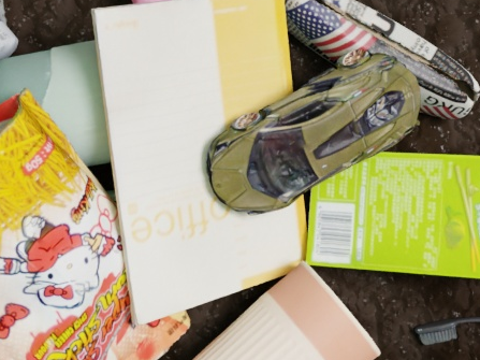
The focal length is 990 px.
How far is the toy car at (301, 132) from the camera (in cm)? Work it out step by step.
Edge pixels: (212, 190), (414, 76)
True size ≈ 15.7 cm
Size in the image = √((414 - 212)² + (190 - 76)²) = 232 px
Depth = focal length × true size / size in the image = 990 × 15.7 / 232 = 67.0 cm
